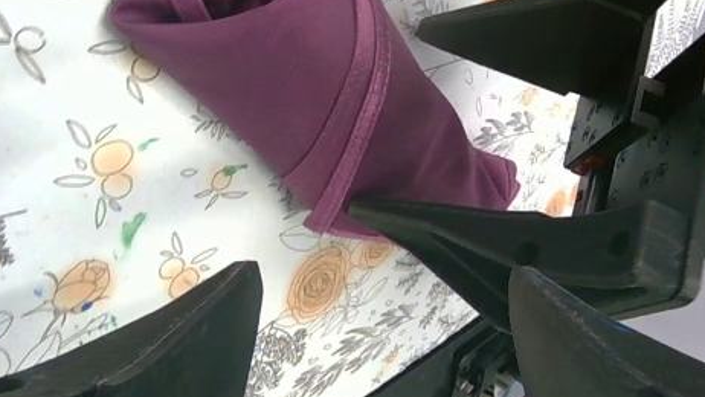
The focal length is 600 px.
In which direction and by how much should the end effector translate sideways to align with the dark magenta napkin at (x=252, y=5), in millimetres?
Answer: left by 40
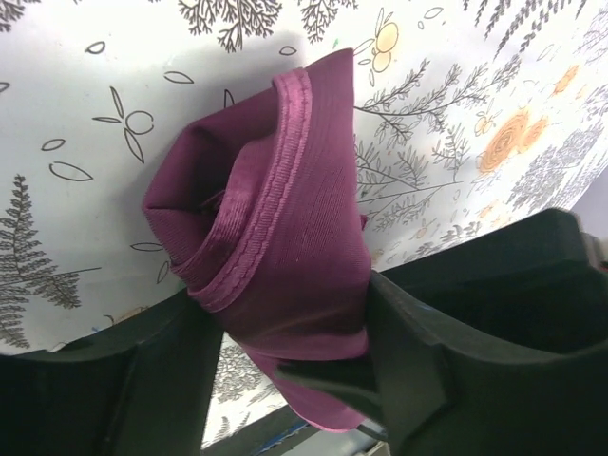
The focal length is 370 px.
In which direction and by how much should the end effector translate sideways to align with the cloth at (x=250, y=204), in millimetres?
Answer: left by 10
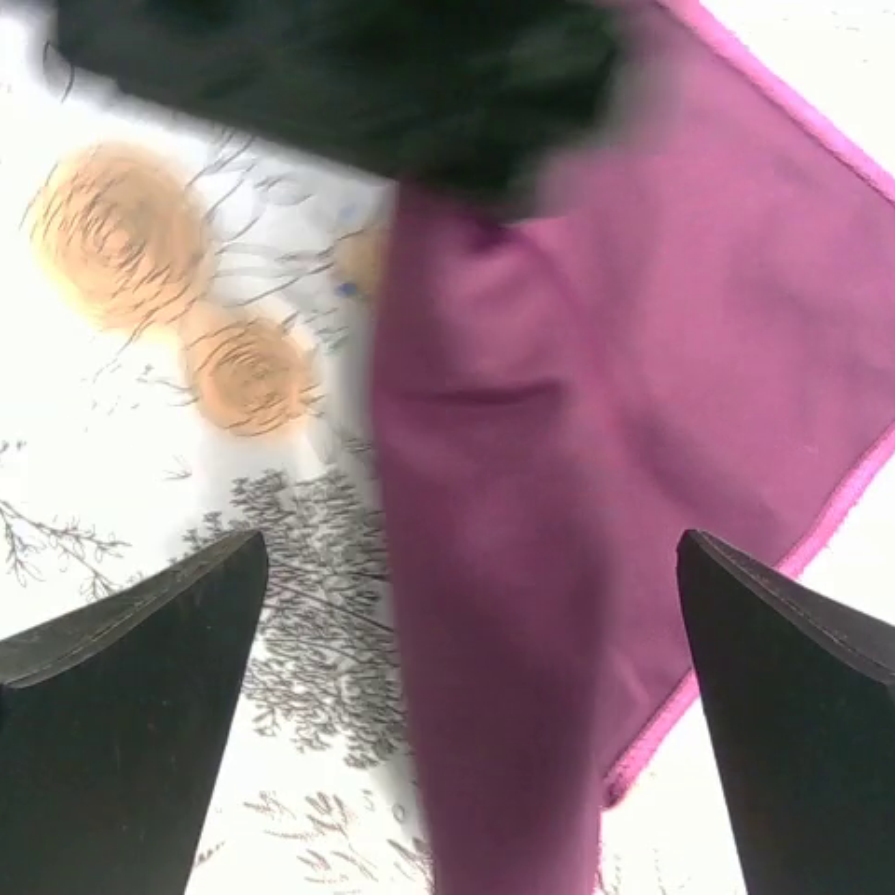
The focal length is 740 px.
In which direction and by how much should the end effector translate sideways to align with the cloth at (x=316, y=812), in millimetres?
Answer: left by 43
